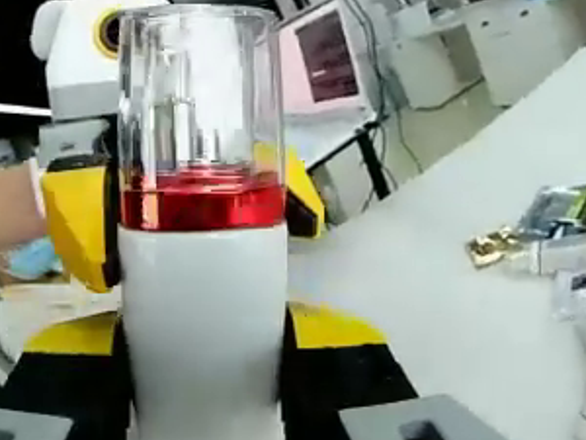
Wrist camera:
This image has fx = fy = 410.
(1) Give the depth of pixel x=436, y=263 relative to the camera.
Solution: ~509 mm
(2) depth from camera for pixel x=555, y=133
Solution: ~627 mm
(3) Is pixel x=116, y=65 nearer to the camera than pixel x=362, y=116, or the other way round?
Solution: pixel x=116, y=65
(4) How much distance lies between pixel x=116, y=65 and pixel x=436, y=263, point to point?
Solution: ~450 mm
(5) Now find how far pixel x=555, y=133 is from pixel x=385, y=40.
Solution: ~3691 mm
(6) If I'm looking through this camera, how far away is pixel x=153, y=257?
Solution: ~88 mm
